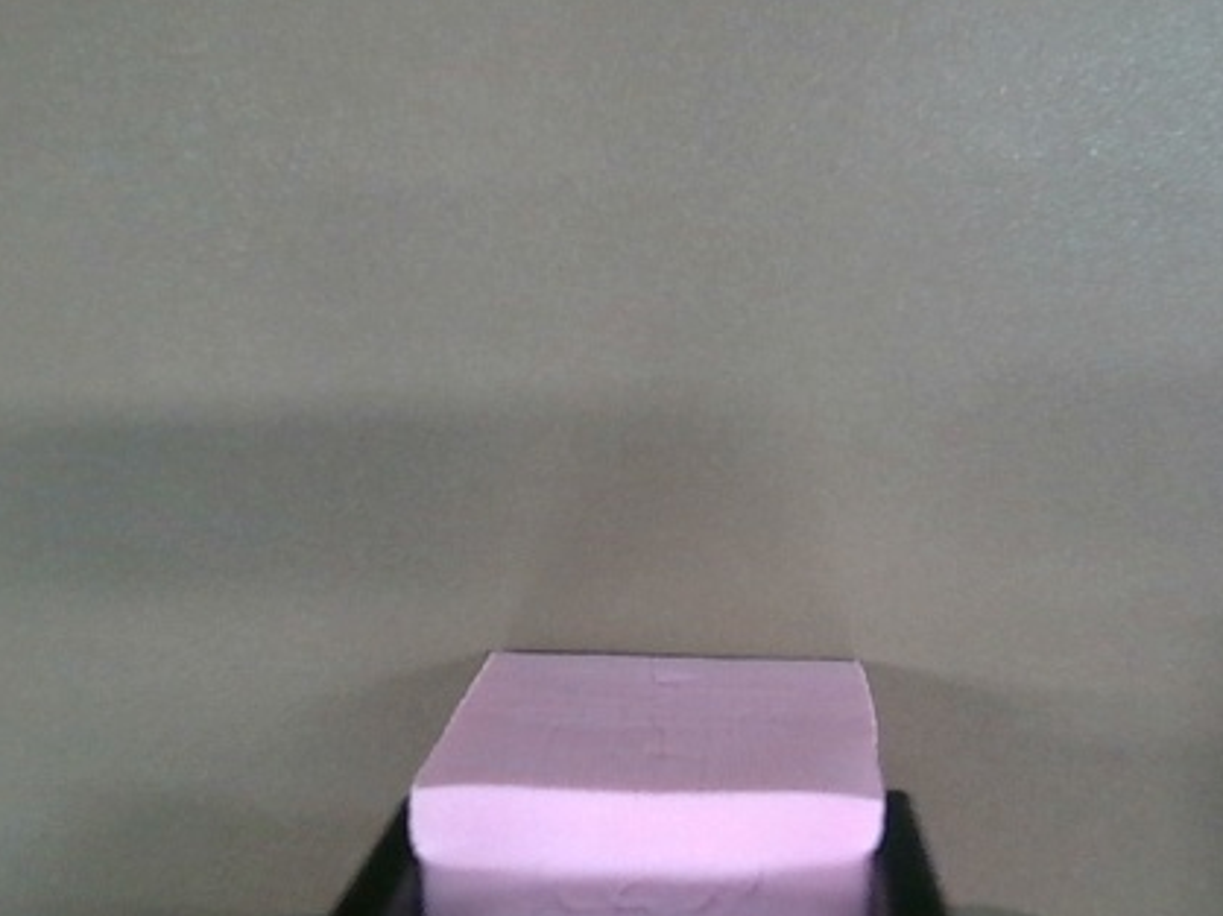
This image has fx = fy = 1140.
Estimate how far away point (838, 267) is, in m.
0.182
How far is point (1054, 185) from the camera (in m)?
0.180
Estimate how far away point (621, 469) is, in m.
0.188
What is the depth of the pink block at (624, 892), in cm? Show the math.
Actual size ≈ 5.2 cm
Edge pixels: (424, 890), (866, 895)
Size in the image = √((866 − 424)² + (895 − 890)²) = 442 px
Distance = focal length × actual size ÷ size in the image = 1140 × 5.2 ÷ 442 = 13.4 cm
